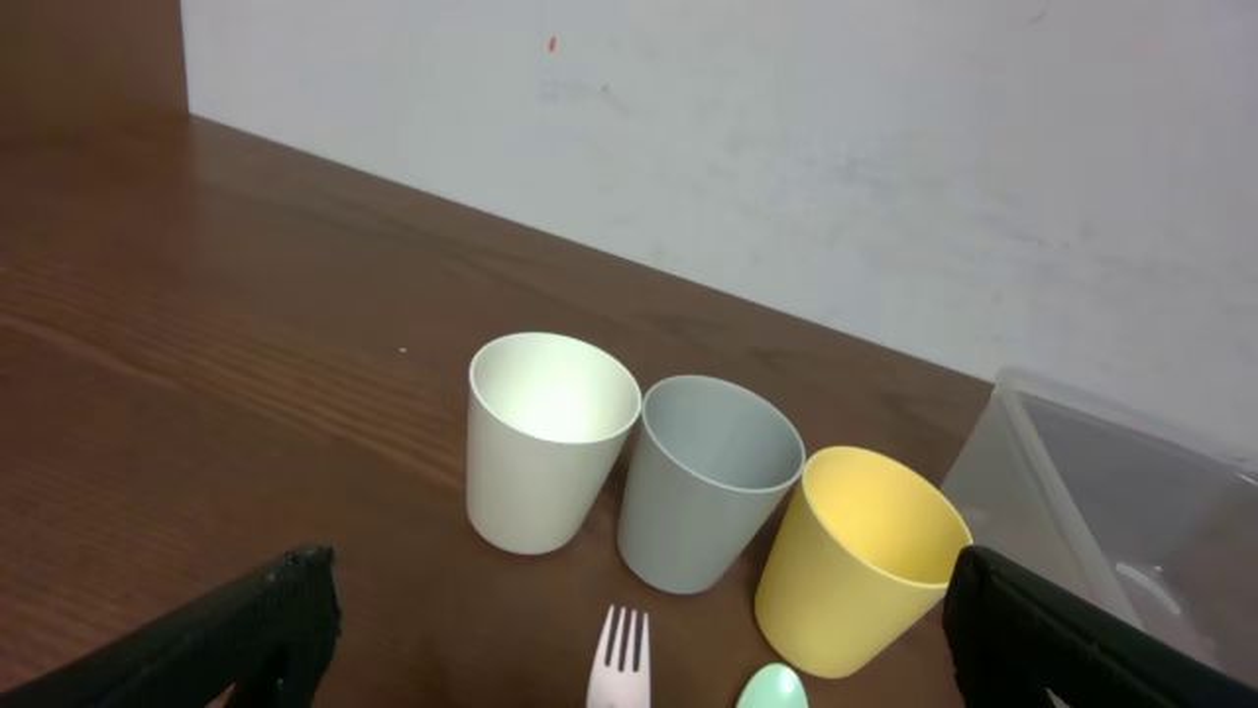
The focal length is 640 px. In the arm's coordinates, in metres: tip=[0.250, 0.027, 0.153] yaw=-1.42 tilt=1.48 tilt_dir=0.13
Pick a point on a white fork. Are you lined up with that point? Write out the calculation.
White fork: pixel (618, 675)
Going straight down, the gripper lands: below the image
Error right in the image ≈ 0.041 m
Error up in the image ≈ 0.091 m
Image right, in the arm's axes = (cos(yaw), sin(yaw)) = (cos(-1.42), sin(-1.42)) = (0.150, -0.989)
Image up, in the arm's axes = (-sin(yaw), cos(yaw)) = (0.989, 0.150)
Move = error right × image right + error up × image up = 0.041 × (0.150, -0.989) + 0.091 × (0.989, 0.150) = (0.096, -0.027) m
New position = tip + move = (0.250, 0.027) + (0.096, -0.027) = (0.346, 0.000) m
Length of the move = √(0.096² + (-0.027)²) = 0.100 m
Lined up (within 0.02 m)? 0.100 ≥ 0.02, so no
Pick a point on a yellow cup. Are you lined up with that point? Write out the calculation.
Yellow cup: pixel (836, 600)
Going straight down, the gripper lands: below the image
Error right in the image ≈ 0.117 m
Error up in the image ≈ 0.104 m
Image right, in the arm's axes = (cos(yaw), sin(yaw)) = (cos(-1.42), sin(-1.42)) = (0.150, -0.989)
Image up, in the arm's axes = (-sin(yaw), cos(yaw)) = (0.989, 0.150)
Move = error right × image right + error up × image up = 0.117 × (0.150, -0.989) + 0.104 × (0.989, 0.150) = (0.120, -0.100) m
New position = tip + move = (0.250, 0.027) + (0.120, -0.100) = (0.370, -0.073) m
Length of the move = √(0.120² + (-0.100)²) = 0.156 m
Lined up (within 0.02 m)? 0.156 ≥ 0.02, so no
